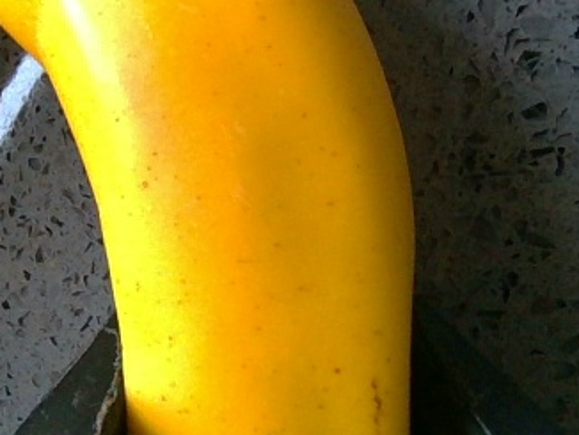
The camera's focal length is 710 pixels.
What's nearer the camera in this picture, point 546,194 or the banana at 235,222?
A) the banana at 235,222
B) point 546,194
A) the banana at 235,222
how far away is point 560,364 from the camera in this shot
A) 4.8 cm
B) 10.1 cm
B) 10.1 cm
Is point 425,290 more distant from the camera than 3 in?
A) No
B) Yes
B) Yes
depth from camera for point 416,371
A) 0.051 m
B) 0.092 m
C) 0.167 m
B) 0.092 m
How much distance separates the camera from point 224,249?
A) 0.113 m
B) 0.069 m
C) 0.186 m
B) 0.069 m
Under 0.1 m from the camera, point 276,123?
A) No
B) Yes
B) Yes
